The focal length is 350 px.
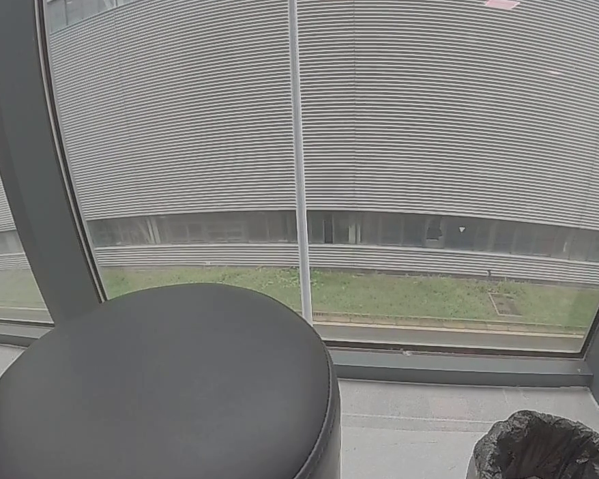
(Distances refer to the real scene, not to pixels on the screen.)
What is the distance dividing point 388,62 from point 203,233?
0.558 m

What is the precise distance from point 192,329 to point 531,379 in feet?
2.814

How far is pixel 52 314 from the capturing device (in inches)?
33.72

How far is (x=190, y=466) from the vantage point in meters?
0.170

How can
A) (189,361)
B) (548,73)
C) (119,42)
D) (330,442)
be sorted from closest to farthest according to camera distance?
(330,442) < (189,361) < (548,73) < (119,42)

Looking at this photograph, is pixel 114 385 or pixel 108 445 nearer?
pixel 108 445

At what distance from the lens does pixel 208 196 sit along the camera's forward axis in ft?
2.739

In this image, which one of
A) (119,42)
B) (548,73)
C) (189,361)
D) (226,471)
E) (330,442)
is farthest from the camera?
(119,42)

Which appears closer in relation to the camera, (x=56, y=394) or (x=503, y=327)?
(x=56, y=394)

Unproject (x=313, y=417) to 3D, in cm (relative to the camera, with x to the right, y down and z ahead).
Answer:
(0.8, 11.6, 21.4)

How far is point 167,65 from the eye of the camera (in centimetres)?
74.6

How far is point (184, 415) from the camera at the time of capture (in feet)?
0.674

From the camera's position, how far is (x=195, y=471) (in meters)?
0.167

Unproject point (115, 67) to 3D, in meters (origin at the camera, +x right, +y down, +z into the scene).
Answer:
(-0.421, -0.414, 0.764)

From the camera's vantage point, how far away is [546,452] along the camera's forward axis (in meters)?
0.388

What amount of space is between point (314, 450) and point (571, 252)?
32.49 inches

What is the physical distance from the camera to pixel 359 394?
788 millimetres

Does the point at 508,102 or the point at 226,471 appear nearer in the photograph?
the point at 226,471

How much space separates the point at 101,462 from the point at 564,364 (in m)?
1.026

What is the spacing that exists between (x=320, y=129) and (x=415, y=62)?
23.2 cm

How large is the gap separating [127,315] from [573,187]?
863mm

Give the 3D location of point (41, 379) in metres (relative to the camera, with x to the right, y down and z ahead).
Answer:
(-0.221, 0.106, 0.246)

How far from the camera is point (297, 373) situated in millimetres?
249
